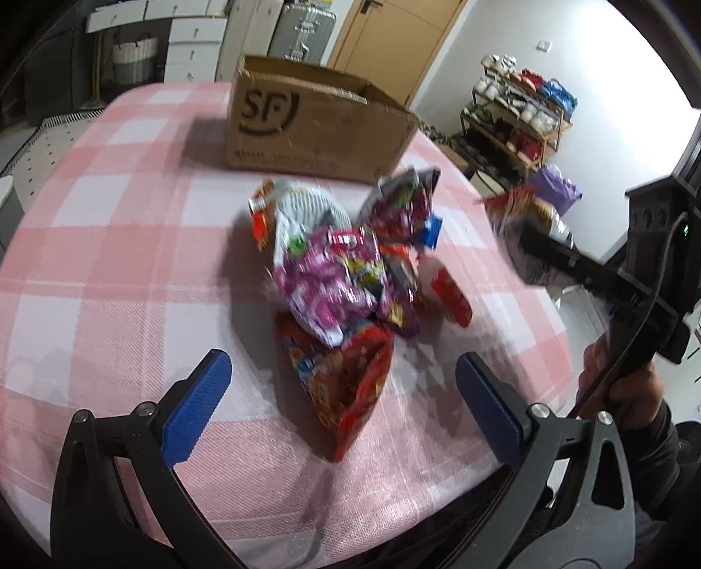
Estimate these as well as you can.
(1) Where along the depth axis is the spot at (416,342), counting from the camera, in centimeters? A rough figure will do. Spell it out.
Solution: twenty-three centimetres
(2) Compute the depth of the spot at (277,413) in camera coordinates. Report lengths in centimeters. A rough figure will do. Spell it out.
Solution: fifteen centimetres
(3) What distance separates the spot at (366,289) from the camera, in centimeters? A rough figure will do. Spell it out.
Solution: sixteen centimetres
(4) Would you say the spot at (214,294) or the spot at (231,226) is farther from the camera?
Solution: the spot at (231,226)
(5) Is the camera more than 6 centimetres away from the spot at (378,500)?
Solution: yes
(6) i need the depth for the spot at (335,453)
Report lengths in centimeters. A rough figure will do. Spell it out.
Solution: fourteen centimetres
